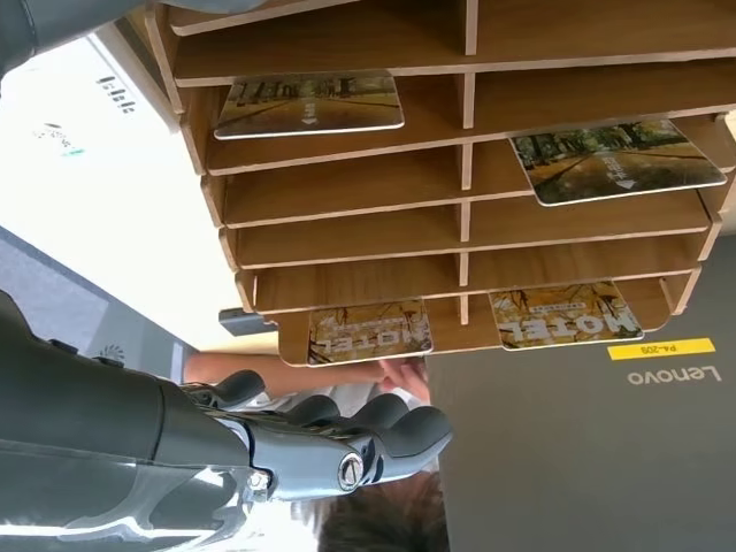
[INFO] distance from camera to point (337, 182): 21 centimeters
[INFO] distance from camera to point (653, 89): 19 centimeters
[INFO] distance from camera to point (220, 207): 20 centimeters
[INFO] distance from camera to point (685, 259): 23 centimeters
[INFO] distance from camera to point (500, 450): 36 centimeters
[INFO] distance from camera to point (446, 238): 22 centimeters
